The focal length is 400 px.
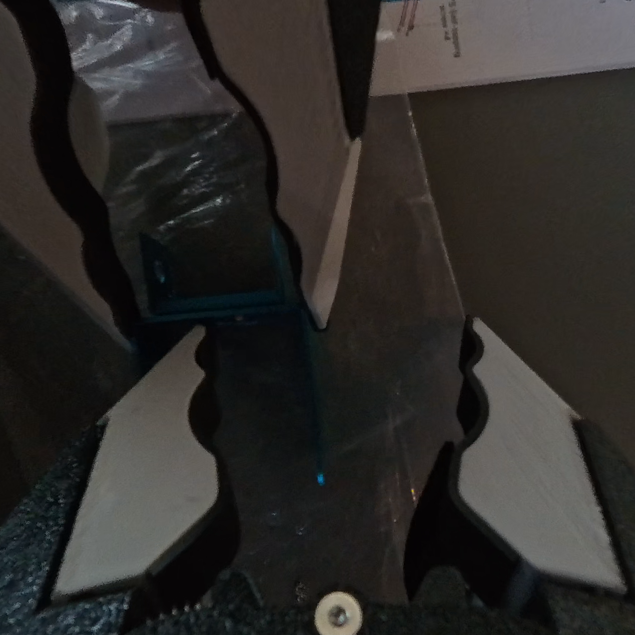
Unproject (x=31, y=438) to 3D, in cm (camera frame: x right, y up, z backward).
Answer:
(-10.5, -4.6, -15.2)

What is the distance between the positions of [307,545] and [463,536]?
104mm

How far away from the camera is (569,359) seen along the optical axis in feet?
0.508

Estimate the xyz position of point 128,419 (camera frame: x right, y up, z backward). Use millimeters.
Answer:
(-41, -23, -90)

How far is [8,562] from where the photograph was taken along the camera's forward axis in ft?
0.201

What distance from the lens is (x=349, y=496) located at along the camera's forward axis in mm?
151

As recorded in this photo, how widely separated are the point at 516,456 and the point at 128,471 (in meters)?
0.075

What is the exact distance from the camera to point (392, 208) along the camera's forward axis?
0.158 meters

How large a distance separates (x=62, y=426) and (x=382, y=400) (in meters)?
0.120

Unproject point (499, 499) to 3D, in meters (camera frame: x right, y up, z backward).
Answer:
(0.033, -0.032, -0.066)

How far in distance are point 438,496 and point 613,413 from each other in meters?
0.080

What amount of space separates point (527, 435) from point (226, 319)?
0.313 ft

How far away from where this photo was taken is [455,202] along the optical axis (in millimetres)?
158

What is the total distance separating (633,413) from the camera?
0.153m

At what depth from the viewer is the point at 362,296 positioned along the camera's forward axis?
156 millimetres

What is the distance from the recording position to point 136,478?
75mm

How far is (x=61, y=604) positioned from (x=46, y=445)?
0.379ft

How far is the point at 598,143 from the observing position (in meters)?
0.160
